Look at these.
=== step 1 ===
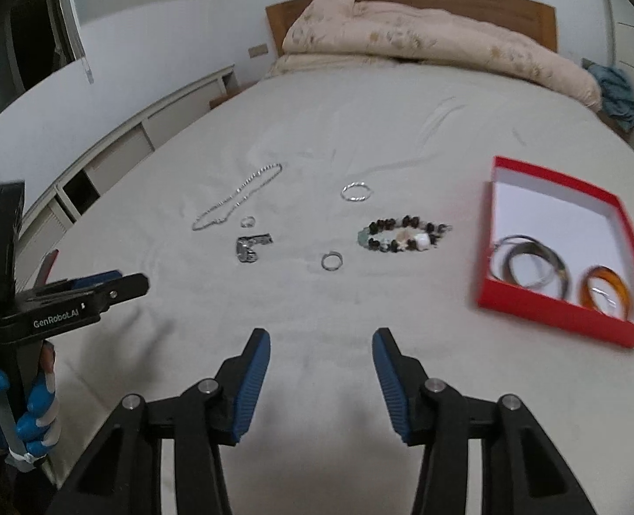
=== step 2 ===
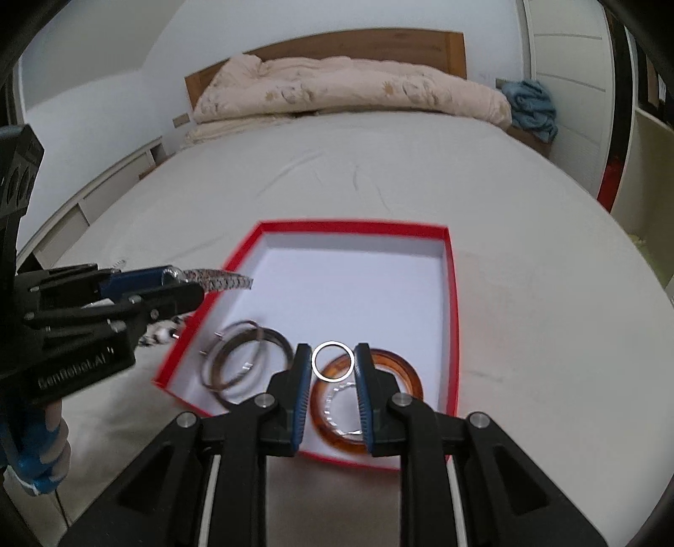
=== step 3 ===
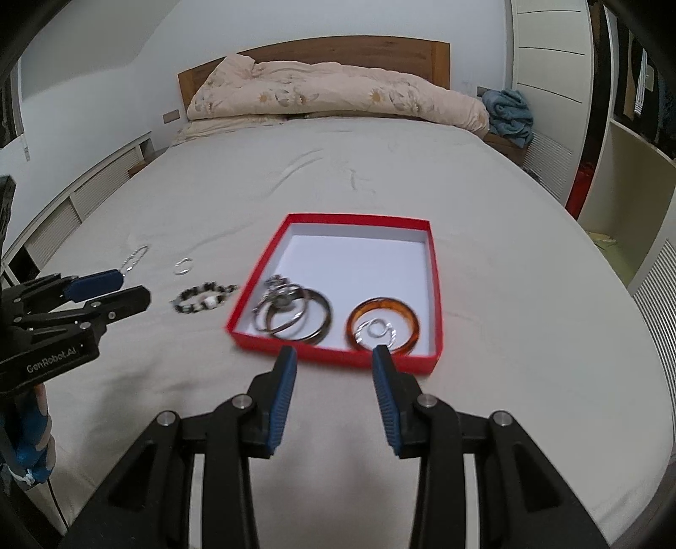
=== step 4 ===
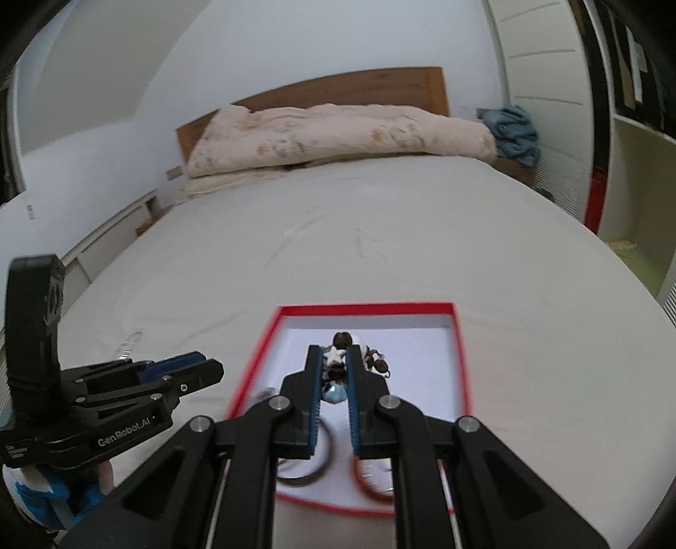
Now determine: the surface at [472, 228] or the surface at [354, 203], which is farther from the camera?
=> Of the two, the surface at [472, 228] and the surface at [354, 203], the farther is the surface at [354, 203].
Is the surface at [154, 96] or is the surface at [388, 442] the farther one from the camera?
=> Of the surface at [154, 96] and the surface at [388, 442], the more distant from the viewpoint is the surface at [154, 96].
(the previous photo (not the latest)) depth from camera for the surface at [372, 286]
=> Looking through the camera, the surface at [372, 286] is about 11.9 inches away.
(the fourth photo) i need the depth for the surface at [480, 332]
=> The depth at the surface at [480, 332] is 10.2 inches.
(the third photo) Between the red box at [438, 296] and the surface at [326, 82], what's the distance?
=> The distance separating the red box at [438, 296] and the surface at [326, 82] is roughly 50.1 inches.
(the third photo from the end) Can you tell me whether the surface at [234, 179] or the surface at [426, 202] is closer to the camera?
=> In the comparison between the surface at [234, 179] and the surface at [426, 202], the closer to the camera is the surface at [426, 202].
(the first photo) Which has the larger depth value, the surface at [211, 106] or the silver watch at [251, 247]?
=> Out of the surface at [211, 106] and the silver watch at [251, 247], the one further from the camera is the surface at [211, 106].
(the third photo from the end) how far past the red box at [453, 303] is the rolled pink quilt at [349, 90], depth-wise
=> The rolled pink quilt at [349, 90] is more remote from the camera than the red box at [453, 303] by 29.0 inches.
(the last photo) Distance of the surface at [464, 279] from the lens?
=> The z-distance from the camera to the surface at [464, 279] is 13.4 inches.
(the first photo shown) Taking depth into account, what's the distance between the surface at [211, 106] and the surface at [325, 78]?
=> The surface at [211, 106] and the surface at [325, 78] sit about 44.9 inches from each other.
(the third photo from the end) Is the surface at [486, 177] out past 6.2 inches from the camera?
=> yes
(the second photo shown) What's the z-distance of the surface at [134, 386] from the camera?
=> The depth of the surface at [134, 386] is 7.3 inches.
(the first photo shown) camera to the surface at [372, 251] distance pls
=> The picture puts the surface at [372, 251] at a depth of 10.0 inches.
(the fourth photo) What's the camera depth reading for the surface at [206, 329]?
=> The distance between the lens and the surface at [206, 329] is 14.0 inches.
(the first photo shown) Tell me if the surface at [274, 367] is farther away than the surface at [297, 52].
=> no
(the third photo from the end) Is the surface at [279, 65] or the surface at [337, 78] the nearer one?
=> Of the two, the surface at [279, 65] and the surface at [337, 78], the one nearest the camera is the surface at [337, 78].
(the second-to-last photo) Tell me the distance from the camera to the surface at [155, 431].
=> Looking through the camera, the surface at [155, 431] is about 2.2 inches away.
